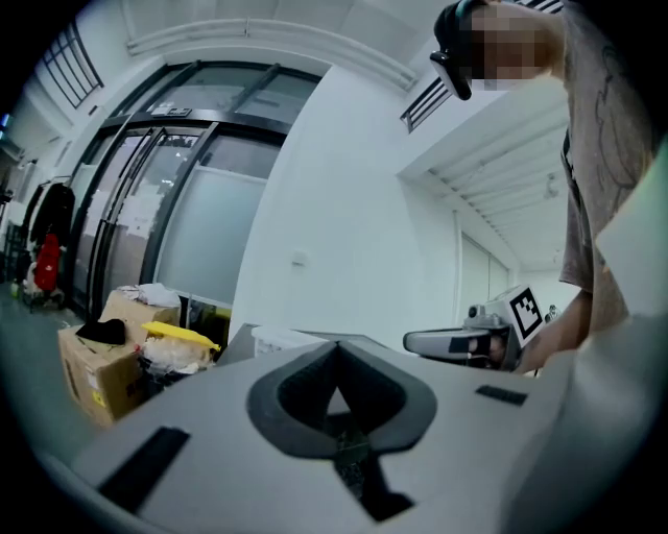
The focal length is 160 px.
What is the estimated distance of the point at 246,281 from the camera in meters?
0.93

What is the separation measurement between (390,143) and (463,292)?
2.25 metres

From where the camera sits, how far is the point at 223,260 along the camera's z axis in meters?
1.20

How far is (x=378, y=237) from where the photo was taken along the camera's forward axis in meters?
1.33

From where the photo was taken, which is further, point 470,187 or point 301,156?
point 470,187

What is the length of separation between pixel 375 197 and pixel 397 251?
543 millimetres

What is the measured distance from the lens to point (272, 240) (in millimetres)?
1023

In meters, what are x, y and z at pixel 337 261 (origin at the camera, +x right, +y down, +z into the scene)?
(-0.003, -0.032, 1.177)

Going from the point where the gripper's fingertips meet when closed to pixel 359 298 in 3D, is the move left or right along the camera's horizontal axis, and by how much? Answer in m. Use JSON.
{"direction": "right", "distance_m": 0.160}

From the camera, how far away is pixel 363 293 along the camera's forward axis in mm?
1229

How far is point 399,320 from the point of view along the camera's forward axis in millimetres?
1331

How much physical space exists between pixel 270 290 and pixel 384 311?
3.021 ft

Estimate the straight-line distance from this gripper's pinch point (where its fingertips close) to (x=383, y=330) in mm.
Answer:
1313

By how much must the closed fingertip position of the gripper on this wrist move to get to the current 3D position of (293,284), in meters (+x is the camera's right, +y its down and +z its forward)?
(-0.311, 0.075, 0.939)

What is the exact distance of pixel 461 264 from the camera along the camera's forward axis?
5.846 ft

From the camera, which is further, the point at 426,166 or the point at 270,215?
the point at 426,166

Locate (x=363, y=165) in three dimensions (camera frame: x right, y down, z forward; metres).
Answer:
(0.248, -0.973, 1.361)

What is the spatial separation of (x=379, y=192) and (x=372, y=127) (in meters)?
0.92

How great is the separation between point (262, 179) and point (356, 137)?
3.509ft

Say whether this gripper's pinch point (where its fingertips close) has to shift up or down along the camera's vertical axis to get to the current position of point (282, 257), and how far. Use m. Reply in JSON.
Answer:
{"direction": "up", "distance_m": 0.111}

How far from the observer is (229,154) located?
128.4 cm

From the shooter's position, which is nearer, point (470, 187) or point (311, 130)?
point (311, 130)

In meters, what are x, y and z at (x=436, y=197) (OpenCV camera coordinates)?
(1.286, -0.888, 1.762)

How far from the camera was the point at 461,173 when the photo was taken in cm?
149.2

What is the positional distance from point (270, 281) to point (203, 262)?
77.1 centimetres
